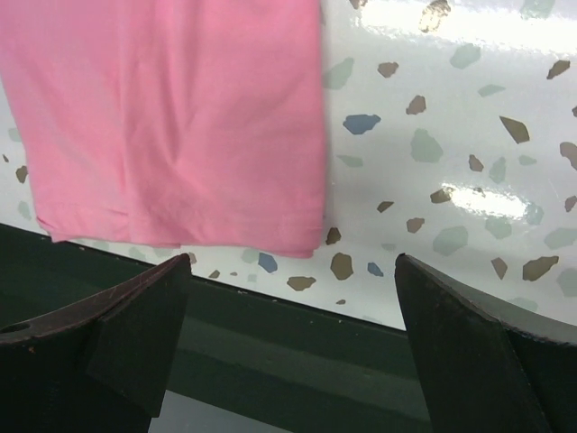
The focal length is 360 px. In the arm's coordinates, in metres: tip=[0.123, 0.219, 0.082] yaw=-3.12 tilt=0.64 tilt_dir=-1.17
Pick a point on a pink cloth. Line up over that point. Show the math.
Pink cloth: pixel (169, 115)
Going straight down, the gripper lands at: (320, 225)
Gap right in the image ≈ -0.100 m
Gap up in the image ≈ 0.061 m
Image right, in the arm's axes = (cos(yaw), sin(yaw)) = (cos(-3.12), sin(-3.12)) = (-1.000, -0.022)
Image up, in the arm's axes = (-sin(yaw), cos(yaw)) = (0.022, -1.000)
Move = gap right × image right + gap up × image up = -0.100 × (-1.000, -0.022) + 0.061 × (0.022, -1.000) = (0.101, -0.059) m
New position = tip + move = (0.123, 0.219) + (0.101, -0.059) = (0.224, 0.160) m
Length of the move = √(0.101² + (-0.059)²) = 0.117 m
Lined up before the move (within 0.02 m)? 0.117 ≥ 0.02, so no
